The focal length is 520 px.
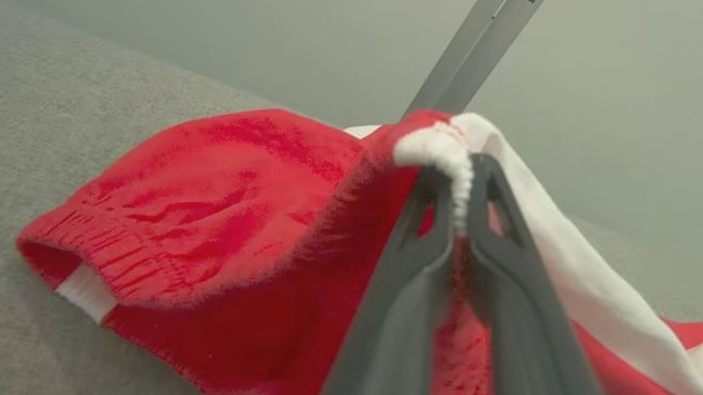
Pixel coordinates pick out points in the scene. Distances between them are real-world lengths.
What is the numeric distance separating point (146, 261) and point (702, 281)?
0.55 m

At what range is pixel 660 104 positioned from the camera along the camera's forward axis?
700 mm

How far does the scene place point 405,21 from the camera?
61.3cm

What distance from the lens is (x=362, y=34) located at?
62.4 cm

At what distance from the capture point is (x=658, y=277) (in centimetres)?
45.1

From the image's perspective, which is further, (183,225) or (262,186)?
(262,186)

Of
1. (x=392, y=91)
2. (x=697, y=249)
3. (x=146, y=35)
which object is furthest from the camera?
(x=697, y=249)

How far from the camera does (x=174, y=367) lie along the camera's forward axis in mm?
201

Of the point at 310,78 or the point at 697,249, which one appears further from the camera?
the point at 697,249

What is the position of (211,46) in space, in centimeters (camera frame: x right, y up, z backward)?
(-16.3, 18.1, -63.3)

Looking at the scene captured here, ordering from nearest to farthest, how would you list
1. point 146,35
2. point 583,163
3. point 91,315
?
point 91,315 < point 146,35 < point 583,163

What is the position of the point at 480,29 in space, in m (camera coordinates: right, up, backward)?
(0.163, 0.213, -0.623)

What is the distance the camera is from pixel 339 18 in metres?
0.61

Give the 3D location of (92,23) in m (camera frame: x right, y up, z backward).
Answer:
(-0.286, 0.196, -0.611)

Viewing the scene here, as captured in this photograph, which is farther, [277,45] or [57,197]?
[277,45]

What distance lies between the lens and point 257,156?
26.4 centimetres

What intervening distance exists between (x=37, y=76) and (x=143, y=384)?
17.7cm

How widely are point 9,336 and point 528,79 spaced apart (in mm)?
632

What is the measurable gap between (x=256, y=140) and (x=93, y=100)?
8.8cm

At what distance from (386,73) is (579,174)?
0.36m

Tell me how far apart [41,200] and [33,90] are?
7.7 cm

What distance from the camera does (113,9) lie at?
0.60 metres

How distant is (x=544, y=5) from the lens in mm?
602
